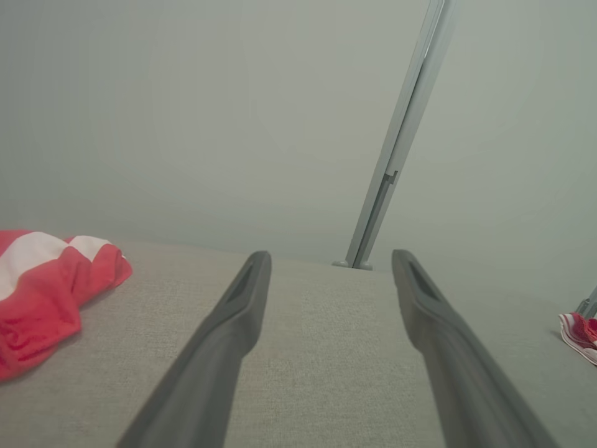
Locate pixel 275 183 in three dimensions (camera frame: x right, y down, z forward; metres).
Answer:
(-0.049, -0.089, 0.689)

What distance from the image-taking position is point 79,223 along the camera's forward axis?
2.163ft

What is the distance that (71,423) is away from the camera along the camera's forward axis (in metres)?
0.191

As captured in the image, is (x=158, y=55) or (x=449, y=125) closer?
(x=158, y=55)

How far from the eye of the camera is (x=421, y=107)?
67.7 cm

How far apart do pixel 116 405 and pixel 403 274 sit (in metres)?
0.219

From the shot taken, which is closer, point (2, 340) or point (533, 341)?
point (2, 340)

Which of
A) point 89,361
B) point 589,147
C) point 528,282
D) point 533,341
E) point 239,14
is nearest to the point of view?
point 89,361

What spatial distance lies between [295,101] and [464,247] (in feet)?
2.010

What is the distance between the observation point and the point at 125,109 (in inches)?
23.57

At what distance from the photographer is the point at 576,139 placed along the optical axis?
2.411ft

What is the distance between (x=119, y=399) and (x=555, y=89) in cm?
100.1

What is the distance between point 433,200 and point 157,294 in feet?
2.223

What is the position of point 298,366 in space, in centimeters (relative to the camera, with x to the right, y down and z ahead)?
(0.0, 12.5, 26.3)

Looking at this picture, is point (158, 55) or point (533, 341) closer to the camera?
point (533, 341)

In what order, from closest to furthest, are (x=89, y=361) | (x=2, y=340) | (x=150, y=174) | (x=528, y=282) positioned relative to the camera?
(x=2, y=340) < (x=89, y=361) < (x=150, y=174) < (x=528, y=282)

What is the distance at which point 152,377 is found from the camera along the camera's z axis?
23.0 cm

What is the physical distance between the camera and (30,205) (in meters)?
0.634

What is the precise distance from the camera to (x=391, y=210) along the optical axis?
76.5 centimetres

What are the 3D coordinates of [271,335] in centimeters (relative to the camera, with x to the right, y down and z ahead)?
(-2.6, 10.7, 29.4)

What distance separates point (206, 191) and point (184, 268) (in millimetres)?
322

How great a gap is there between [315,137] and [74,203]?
19.64 inches

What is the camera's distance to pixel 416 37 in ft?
2.021
